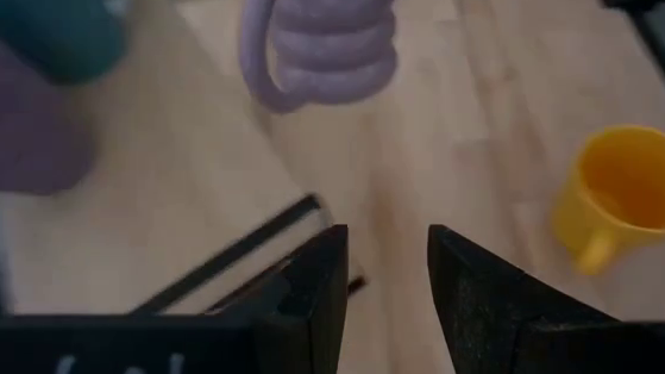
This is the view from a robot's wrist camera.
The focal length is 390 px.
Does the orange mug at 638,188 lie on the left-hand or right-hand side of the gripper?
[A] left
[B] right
[B] right
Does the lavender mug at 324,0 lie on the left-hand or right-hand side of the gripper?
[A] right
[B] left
[B] left
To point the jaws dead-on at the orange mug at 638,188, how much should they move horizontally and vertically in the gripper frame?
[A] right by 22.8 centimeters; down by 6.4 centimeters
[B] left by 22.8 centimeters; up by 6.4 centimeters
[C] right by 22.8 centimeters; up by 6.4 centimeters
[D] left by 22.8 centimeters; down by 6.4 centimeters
[A] right by 22.8 centimeters; down by 6.4 centimeters
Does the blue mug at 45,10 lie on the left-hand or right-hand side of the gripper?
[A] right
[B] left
[B] left
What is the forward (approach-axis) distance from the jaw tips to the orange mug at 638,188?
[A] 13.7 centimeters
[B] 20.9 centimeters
[B] 20.9 centimeters
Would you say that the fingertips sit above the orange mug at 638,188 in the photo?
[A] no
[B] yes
[A] no
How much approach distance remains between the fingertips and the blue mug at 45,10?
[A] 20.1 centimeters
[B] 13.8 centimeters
[A] 20.1 centimeters
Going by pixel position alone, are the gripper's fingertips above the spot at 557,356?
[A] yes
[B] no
[A] yes
